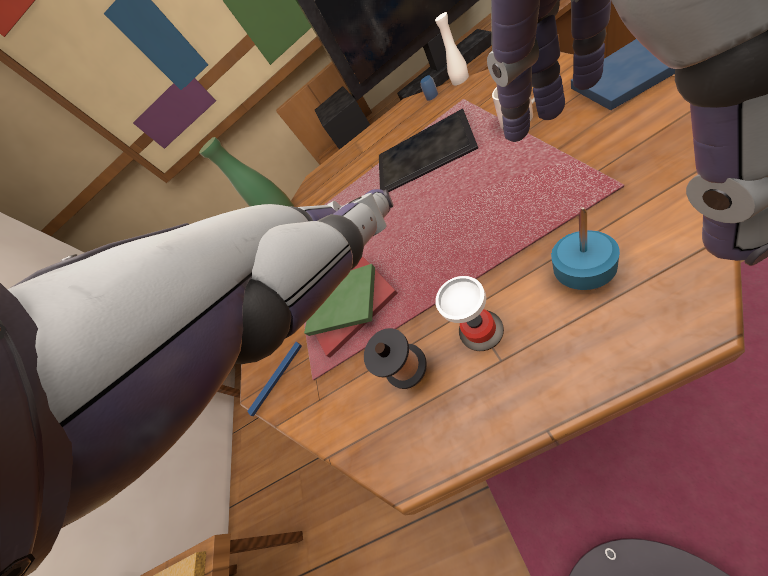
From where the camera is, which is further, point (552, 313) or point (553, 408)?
point (552, 313)

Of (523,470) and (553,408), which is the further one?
(523,470)

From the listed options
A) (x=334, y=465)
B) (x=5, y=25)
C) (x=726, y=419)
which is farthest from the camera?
(x=5, y=25)

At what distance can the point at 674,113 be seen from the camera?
686 mm

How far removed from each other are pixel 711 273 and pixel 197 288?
0.739 meters

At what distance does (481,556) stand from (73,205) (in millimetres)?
3161

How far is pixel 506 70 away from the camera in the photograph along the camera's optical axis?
145 mm

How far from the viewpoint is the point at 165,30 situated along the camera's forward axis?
5.495 feet

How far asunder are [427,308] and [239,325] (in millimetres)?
692

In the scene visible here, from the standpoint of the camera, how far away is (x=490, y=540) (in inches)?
42.33

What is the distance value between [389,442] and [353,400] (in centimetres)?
13.9

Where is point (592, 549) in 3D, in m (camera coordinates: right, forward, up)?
(0.638, 0.913, -0.800)

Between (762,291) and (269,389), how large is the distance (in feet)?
5.523

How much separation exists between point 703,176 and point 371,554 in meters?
1.623

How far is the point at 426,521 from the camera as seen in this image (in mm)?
1200

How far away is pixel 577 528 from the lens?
0.973m

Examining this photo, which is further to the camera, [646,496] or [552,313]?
[646,496]

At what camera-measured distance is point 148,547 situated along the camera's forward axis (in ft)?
4.325

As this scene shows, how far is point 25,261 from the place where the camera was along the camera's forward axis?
1.532m

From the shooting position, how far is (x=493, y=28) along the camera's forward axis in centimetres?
13.3

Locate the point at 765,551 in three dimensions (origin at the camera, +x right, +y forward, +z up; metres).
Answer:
(1.001, 0.784, -0.691)

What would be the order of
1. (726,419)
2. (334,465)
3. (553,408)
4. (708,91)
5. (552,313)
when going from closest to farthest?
(708,91) → (553,408) → (552,313) → (334,465) → (726,419)

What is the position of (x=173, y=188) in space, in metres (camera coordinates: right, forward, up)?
(-1.652, 2.343, 0.781)
